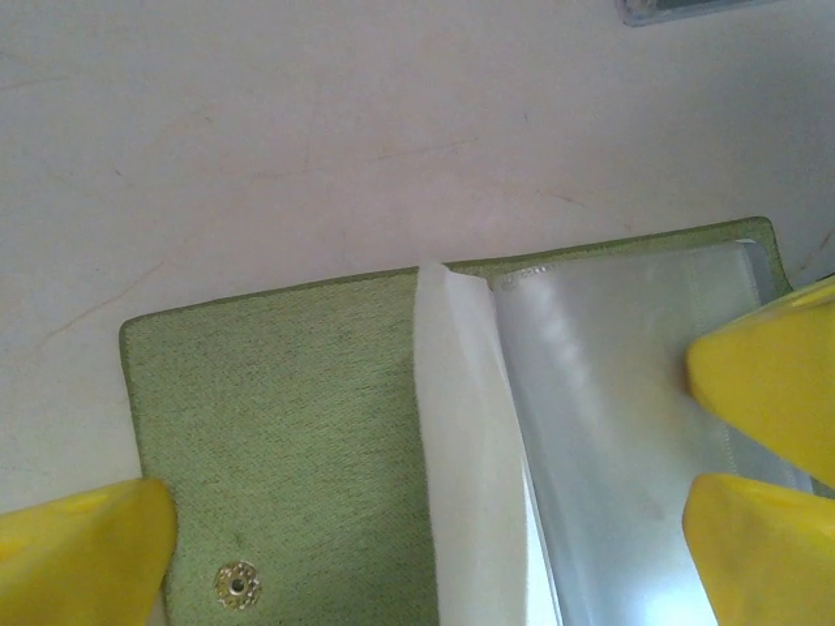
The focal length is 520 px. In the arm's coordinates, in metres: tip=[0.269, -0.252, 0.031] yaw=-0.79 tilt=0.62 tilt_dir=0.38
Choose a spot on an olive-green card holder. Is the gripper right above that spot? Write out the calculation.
Olive-green card holder: pixel (300, 431)
Going straight down, the gripper lands at: (408, 486)
Offset right in the picture ≈ -0.023 m
Offset up in the picture ≈ 0.013 m
Picture right, in the arm's axes = (cos(yaw), sin(yaw)) = (cos(-0.79), sin(-0.79)) = (0.704, -0.710)
Picture up, in the arm's axes = (-sin(yaw), cos(yaw)) = (0.710, 0.704)
Move = offset right × picture right + offset up × picture up = -0.023 × (0.704, -0.710) + 0.013 × (0.710, 0.704) = (-0.007, 0.025) m
New position = tip + move = (0.269, -0.252) + (-0.007, 0.025) = (0.262, -0.227) m
Length of the move = √((-0.007)² + 0.025²) = 0.026 m
Lined up (within 0.02 m)? 0.026 ≥ 0.02, so no
